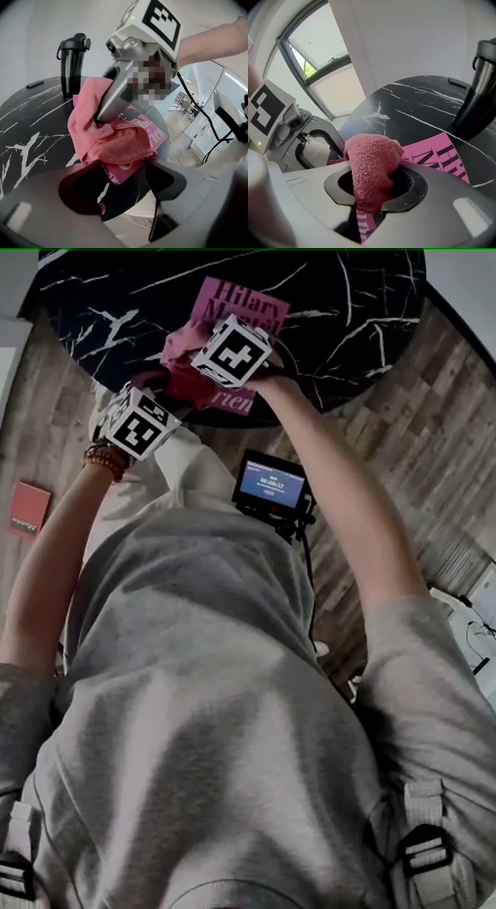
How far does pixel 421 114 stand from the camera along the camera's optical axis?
0.178 metres

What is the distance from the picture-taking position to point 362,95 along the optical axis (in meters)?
1.036

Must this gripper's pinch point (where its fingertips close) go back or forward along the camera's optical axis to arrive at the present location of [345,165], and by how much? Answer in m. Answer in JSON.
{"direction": "back", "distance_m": 0.033}

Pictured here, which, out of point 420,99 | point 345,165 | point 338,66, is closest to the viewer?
point 345,165

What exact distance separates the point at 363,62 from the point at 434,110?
55.1 cm

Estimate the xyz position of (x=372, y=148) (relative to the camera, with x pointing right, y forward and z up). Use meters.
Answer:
(0.000, 0.067, -0.023)

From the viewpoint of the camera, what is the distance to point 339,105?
4.066ft

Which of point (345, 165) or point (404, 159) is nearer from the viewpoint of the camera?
point (345, 165)

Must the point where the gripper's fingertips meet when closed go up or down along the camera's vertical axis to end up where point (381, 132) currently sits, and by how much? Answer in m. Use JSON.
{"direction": "up", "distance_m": 0.030}

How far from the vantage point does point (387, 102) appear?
250 mm

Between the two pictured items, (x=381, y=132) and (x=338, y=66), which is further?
(x=338, y=66)

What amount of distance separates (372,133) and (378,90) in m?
0.222

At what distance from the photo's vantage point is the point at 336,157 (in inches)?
6.96

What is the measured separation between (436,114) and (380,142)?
0.657 feet

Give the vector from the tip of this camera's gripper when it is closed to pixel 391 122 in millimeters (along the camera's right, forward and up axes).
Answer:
(52, 86, 54)

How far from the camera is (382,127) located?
7.64 inches

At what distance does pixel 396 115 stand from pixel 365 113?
0.107 meters

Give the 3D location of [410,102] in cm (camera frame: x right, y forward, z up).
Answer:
(12.4, 21.6, 6.9)

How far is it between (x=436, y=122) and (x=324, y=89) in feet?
4.486

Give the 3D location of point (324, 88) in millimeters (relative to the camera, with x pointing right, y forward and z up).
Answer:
(-760, 982, 556)

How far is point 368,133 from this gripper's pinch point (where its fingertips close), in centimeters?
9.3

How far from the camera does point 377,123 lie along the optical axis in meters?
0.206

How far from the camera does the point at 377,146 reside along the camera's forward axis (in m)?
0.069

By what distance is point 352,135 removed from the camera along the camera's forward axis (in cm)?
20.7

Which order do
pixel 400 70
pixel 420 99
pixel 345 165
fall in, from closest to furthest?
pixel 345 165
pixel 420 99
pixel 400 70

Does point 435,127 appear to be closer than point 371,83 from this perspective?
Yes

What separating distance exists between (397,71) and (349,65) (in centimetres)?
61.0
